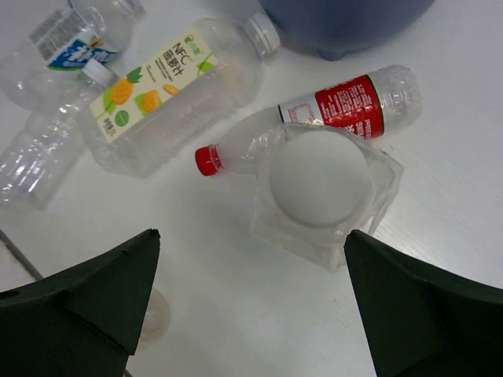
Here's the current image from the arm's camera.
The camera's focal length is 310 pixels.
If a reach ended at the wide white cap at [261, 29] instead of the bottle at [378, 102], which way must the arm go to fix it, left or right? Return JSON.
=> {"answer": "right"}
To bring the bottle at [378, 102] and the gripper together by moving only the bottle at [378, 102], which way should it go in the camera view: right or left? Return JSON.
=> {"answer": "left"}
